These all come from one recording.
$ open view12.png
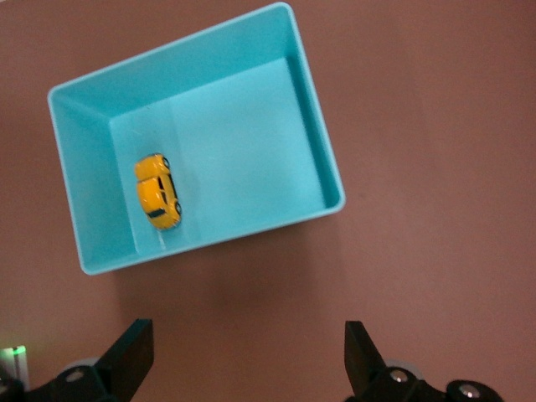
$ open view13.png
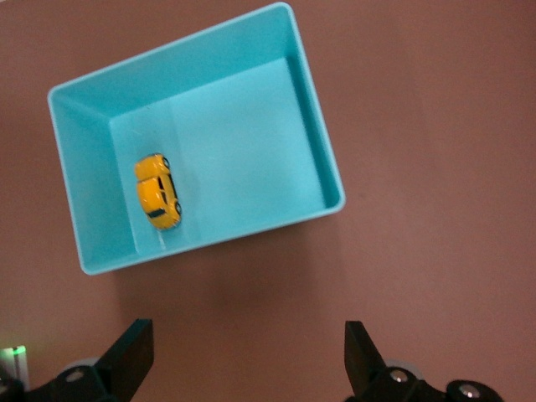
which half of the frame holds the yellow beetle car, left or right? left
